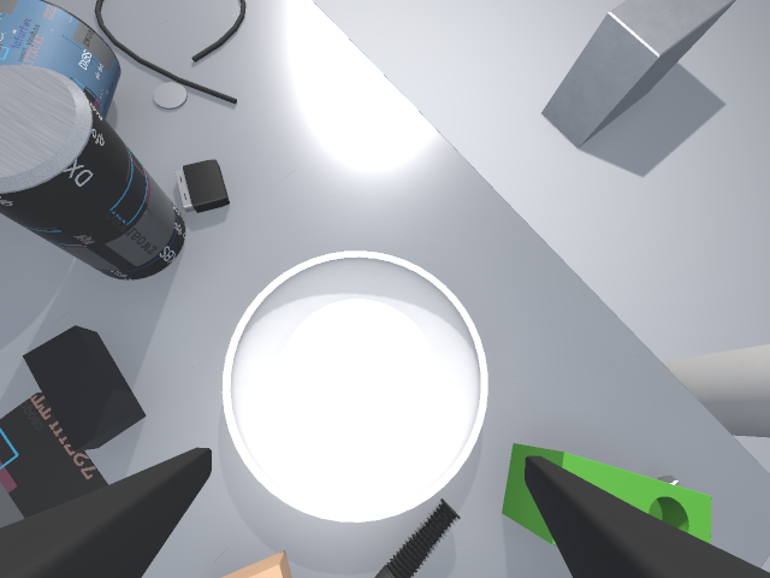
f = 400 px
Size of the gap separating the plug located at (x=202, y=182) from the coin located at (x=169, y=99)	6 cm
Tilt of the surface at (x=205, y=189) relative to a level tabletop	0 deg
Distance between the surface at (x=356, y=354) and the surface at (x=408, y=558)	12 cm
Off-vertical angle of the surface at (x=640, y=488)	90 deg
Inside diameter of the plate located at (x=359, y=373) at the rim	16 cm
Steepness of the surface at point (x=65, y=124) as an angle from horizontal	0 deg
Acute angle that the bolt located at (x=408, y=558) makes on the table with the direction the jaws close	46 deg
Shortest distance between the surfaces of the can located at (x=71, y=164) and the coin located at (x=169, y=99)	8 cm
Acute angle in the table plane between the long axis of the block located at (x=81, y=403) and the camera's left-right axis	53 deg
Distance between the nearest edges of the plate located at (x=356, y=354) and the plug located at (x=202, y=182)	8 cm
